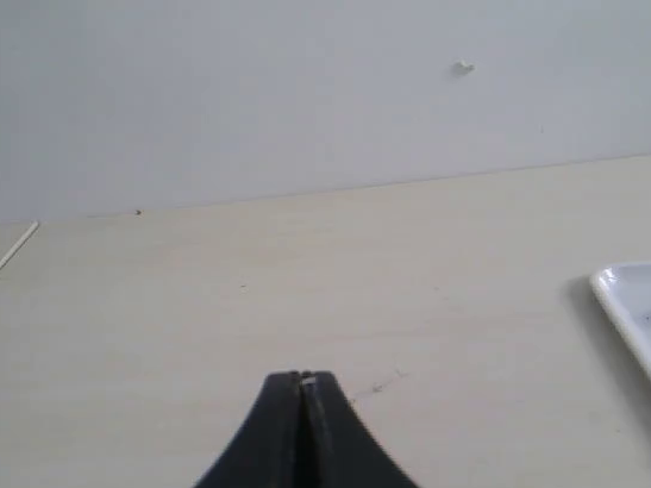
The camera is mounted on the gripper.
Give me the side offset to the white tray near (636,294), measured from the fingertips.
Around 25.1 cm to the right.
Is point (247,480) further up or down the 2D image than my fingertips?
In the 2D image, point (247,480) appears further down.
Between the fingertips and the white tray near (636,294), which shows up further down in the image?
The fingertips are further down in the image.
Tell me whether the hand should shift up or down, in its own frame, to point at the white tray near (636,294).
Shift down.
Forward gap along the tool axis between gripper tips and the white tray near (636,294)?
Close to 30.0 cm.
